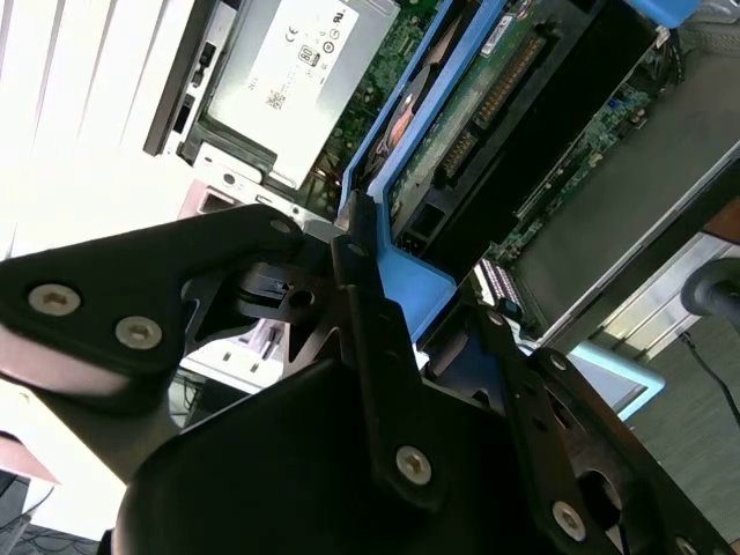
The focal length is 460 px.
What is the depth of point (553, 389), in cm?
10.9
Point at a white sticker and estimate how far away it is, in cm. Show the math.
Location: (306, 35)
Endpoints: (263, 39), (328, 72)
Span in the image = √((328 − 263)² + (72 − 39)²) = 73 px
Physical span ≈ 4.3 cm
Distance = focal length × physical span ÷ span in the image = 460 × 4.3 ÷ 73 = 27.1 cm
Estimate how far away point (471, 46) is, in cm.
14.3
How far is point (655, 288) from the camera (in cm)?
55.6
